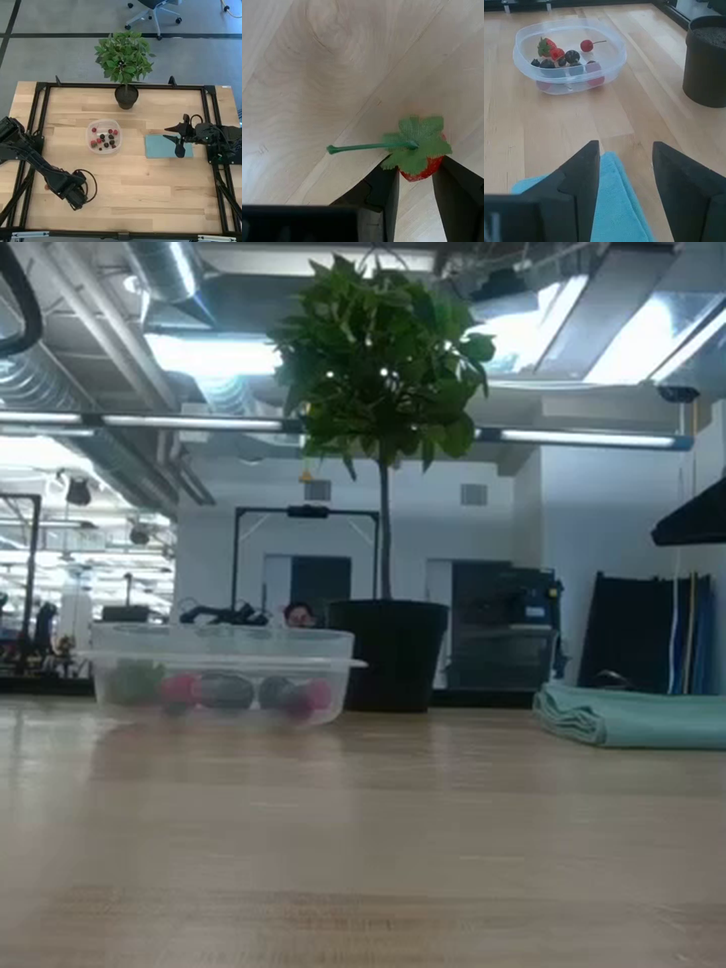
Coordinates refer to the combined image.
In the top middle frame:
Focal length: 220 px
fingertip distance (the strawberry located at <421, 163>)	0.6 inches.
